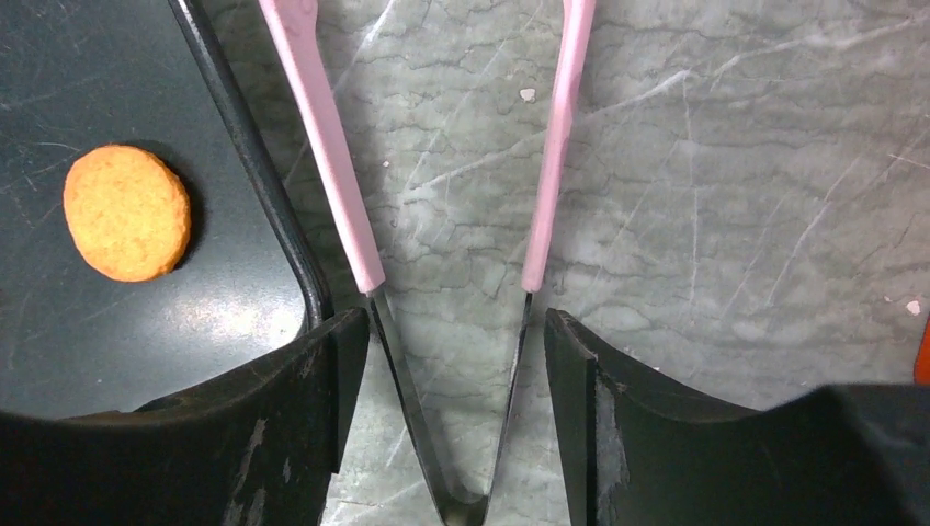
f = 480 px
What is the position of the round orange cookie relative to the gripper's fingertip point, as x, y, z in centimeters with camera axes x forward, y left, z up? [-0.1, 10.3, 3.7]
